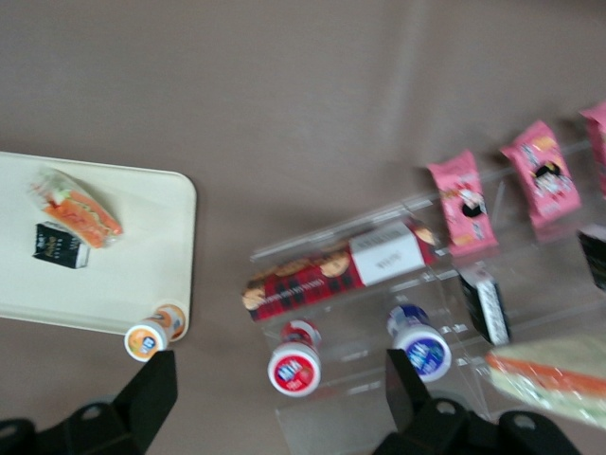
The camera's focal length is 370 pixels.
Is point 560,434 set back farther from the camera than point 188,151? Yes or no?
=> no
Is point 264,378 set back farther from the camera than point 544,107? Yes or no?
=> yes
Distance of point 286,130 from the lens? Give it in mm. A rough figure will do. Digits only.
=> 522
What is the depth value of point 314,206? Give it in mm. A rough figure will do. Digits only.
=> 535
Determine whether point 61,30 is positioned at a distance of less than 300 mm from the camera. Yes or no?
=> no
